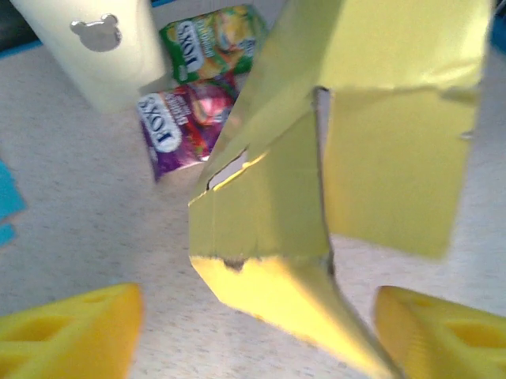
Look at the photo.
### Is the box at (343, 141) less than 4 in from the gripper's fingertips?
yes

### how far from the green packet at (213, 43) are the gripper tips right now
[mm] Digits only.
437

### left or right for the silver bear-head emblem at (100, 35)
left

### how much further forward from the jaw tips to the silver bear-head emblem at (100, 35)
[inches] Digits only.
11.7

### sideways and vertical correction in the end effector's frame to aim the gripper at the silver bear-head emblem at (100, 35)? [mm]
left: 170 and up: 71

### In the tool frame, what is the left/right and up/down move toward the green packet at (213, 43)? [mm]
left: 67 and up: 59

